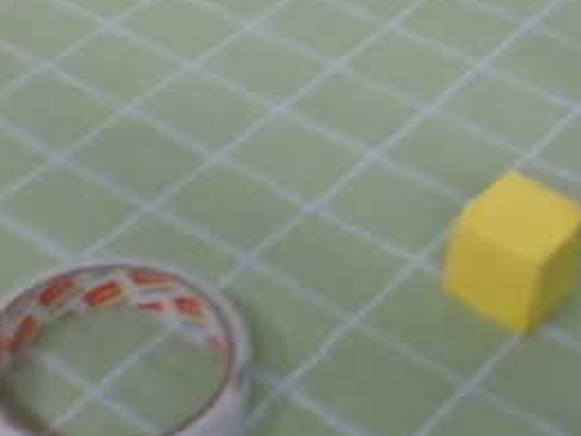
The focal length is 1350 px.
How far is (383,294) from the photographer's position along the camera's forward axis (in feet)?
1.63

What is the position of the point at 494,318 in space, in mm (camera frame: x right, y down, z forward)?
(74, 37, 490)

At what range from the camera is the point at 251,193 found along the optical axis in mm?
538

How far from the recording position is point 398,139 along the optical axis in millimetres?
566

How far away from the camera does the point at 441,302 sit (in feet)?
1.63

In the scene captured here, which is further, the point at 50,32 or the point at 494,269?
the point at 50,32

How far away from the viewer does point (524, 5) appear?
64.4 centimetres

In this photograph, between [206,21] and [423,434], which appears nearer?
[423,434]

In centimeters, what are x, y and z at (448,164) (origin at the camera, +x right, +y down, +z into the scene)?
(6.4, -2.2, 55.6)

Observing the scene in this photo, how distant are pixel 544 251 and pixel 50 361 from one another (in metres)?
0.18

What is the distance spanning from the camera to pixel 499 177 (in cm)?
49.7

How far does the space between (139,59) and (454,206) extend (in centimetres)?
16.2

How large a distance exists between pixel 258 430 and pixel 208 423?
0.03 metres

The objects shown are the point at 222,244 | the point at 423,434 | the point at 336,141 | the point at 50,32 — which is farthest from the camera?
the point at 50,32

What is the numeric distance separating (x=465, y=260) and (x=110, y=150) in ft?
0.52

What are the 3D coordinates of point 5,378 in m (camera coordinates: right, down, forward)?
(-0.098, 0.055, 0.461)

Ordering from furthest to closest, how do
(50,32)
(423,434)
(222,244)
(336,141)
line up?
(50,32), (336,141), (222,244), (423,434)

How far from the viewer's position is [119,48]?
609 mm

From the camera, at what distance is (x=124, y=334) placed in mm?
480

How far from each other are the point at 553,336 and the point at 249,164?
0.14 metres

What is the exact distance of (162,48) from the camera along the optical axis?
0.61 meters

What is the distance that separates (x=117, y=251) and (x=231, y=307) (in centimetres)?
6.3

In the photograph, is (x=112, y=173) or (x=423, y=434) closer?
(x=423, y=434)
